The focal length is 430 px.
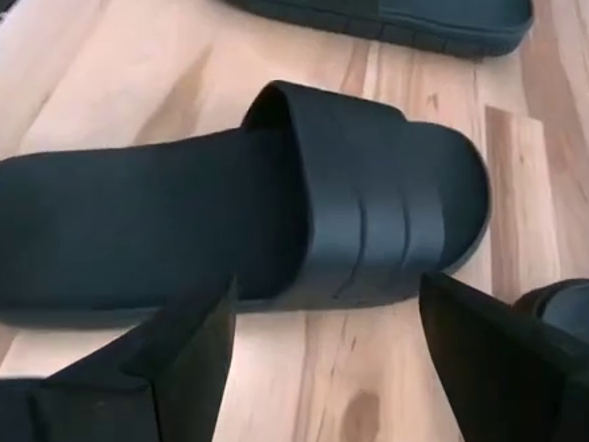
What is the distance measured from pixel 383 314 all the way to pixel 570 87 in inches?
10.10

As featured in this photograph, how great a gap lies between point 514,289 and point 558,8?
11.57 inches

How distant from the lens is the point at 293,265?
187mm

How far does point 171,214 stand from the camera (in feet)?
0.639

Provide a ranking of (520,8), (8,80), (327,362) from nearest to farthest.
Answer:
1. (327,362)
2. (8,80)
3. (520,8)

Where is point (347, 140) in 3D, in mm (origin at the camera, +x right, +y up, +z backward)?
(23, 34, -185)

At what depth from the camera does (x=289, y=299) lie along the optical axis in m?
0.185

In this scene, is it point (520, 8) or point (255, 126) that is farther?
point (520, 8)

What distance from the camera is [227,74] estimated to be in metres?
0.277

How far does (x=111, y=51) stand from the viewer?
0.880 feet

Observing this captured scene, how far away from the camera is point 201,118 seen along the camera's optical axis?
25.7 cm

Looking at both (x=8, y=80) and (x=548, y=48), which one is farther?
(x=548, y=48)

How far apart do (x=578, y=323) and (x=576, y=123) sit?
18.5 cm

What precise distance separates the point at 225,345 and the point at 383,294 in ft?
0.410

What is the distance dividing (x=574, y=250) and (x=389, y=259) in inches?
5.96

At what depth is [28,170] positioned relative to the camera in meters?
0.184

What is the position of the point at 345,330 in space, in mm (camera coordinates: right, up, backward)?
(25, -54, -214)

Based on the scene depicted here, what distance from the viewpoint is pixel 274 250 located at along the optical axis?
0.192 metres

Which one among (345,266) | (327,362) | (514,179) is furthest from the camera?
(514,179)

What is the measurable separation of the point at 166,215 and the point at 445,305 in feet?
0.450

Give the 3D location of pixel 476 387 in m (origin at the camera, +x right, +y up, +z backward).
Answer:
(0.034, -0.031, -0.081)

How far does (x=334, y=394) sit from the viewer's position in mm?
199

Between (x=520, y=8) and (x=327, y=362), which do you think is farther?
(x=520, y=8)
